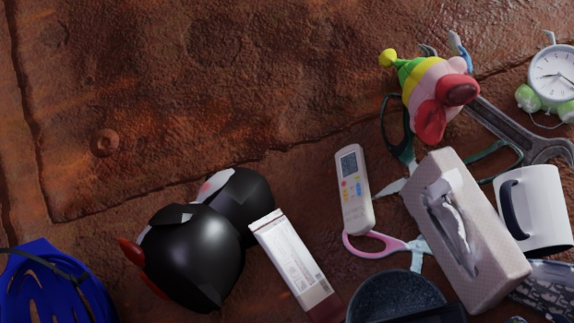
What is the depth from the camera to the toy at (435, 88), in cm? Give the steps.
Edge pixels: (387, 48), (435, 146)
True span parallel to the image plane ≈ 13.6 cm
Span in pixels = √((435 - 387)² + (146 - 48)²) = 109 px
Focal length ≈ 850 px
Distance from the camera = focal length × true span / span in pixels = 850 × 13.6 / 109 = 106.1 cm
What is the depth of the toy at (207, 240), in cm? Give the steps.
Edge pixels: (146, 285), (272, 192)
True span parallel to the image plane ≈ 19.1 cm
Span in pixels = √((272 - 146)² + (285 - 192)²) = 157 px
Distance from the camera = focal length × true span / span in pixels = 850 × 19.1 / 157 = 103.4 cm
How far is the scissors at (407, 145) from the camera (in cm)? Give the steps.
Edge pixels: (387, 149), (521, 150)
True span parallel to the image plane ≈ 17.0 cm
Span in pixels = √((521 - 387)² + (150 - 149)²) = 134 px
Distance from the camera = focal length × true span / span in pixels = 850 × 17.0 / 134 = 107.8 cm
